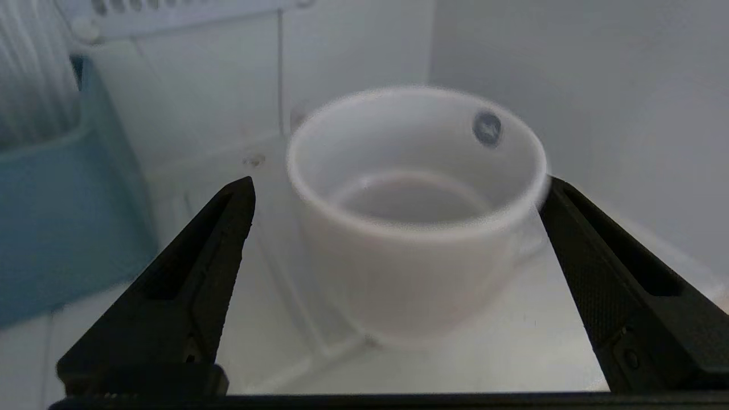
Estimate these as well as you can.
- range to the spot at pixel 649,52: 14.7 cm
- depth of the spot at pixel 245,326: 15.3 cm
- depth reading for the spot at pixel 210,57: 20.5 cm
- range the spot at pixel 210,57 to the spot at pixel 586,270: 20.7 cm
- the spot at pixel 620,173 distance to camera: 17.6 cm
